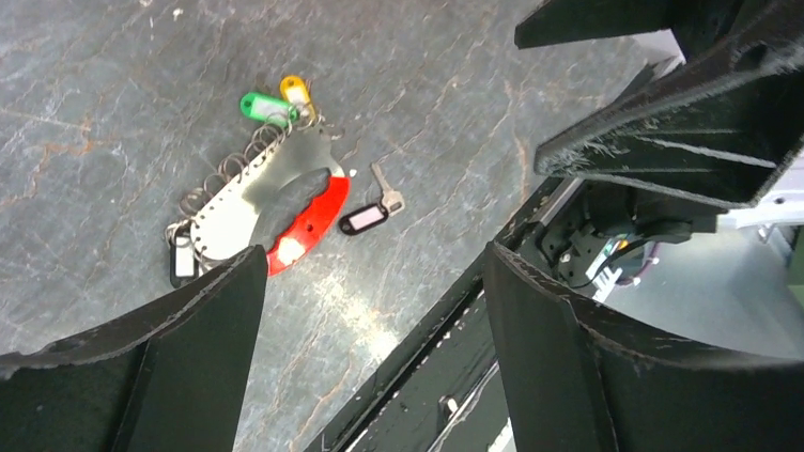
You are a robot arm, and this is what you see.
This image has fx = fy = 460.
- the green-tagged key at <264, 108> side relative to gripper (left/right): Left
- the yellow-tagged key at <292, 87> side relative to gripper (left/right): Left
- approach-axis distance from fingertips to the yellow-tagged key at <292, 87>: 263 millimeters
